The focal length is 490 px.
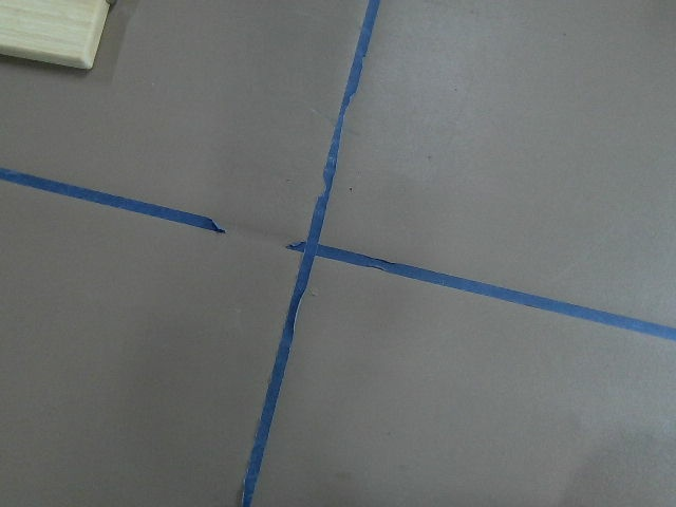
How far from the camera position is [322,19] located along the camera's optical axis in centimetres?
43.7

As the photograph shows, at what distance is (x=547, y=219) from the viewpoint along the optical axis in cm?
41.9

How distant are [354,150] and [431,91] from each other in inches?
3.44

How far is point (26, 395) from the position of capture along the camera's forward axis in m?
0.39

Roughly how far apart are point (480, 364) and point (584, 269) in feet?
0.40

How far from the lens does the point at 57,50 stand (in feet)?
1.34

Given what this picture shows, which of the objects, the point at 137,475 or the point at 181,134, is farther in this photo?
the point at 181,134

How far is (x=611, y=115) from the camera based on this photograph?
0.43 meters

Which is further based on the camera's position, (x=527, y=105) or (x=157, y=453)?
(x=527, y=105)

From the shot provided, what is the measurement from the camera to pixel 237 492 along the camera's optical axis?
384 mm

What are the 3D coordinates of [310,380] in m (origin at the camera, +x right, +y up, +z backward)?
(-0.024, -0.105, -0.397)

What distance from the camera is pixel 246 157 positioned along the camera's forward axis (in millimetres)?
419

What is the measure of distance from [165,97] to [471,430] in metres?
0.38

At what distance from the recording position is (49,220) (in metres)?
0.41

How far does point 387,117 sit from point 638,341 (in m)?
0.28

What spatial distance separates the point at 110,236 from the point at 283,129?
171 mm

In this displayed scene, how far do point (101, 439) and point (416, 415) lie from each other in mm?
251

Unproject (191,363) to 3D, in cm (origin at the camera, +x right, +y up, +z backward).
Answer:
(-12.0, -9.1, -39.6)

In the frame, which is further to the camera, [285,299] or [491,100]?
[491,100]

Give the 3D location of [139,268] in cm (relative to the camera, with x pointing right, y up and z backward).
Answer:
(-16.5, -1.4, -40.5)

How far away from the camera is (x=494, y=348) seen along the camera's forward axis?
40.4 cm
